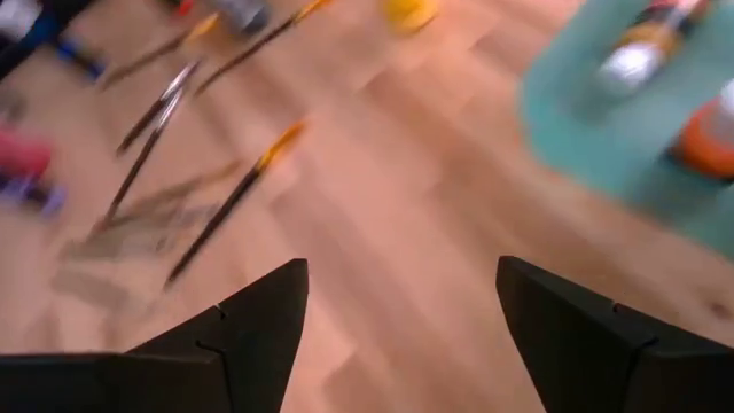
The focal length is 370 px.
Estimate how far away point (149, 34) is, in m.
0.470
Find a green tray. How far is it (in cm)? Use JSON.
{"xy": [602, 138], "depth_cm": 25.4}
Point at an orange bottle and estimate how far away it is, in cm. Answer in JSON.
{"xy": [702, 149], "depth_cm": 19.4}
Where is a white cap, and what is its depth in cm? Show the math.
Location: (633, 63)
Opposite edges: (614, 51), (645, 82)
Size in pixels = sqrt((645 - 614)^2 + (82 - 51)^2) = 44 px
Actual size ≈ 2.9 cm
Depth = focal length * actual size / size in pixels = 370 * 2.9 / 44 = 24.4 cm
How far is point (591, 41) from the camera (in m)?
0.282
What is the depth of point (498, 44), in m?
0.307
